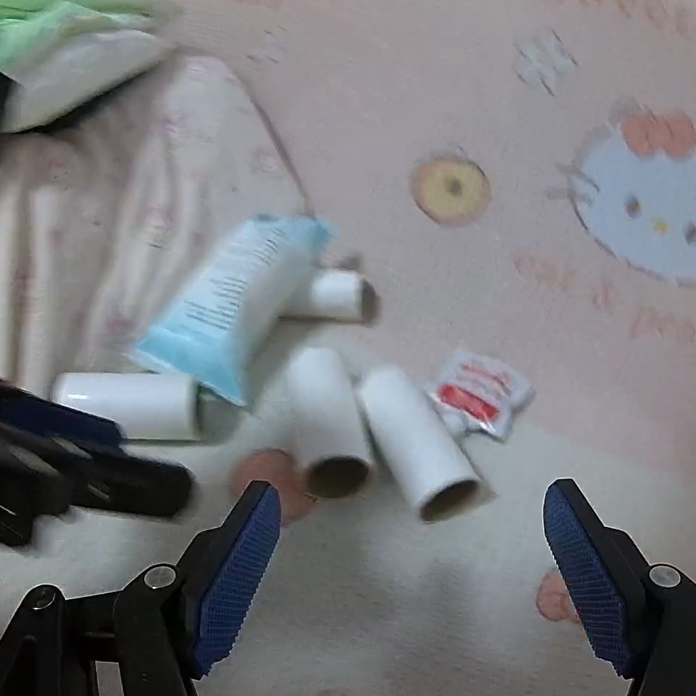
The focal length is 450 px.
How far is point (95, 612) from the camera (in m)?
0.06
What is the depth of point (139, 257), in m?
0.30
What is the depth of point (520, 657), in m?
0.19
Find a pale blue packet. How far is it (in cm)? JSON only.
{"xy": [209, 331], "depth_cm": 28.6}
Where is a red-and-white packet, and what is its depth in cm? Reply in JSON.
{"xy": [480, 390], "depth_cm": 33.7}
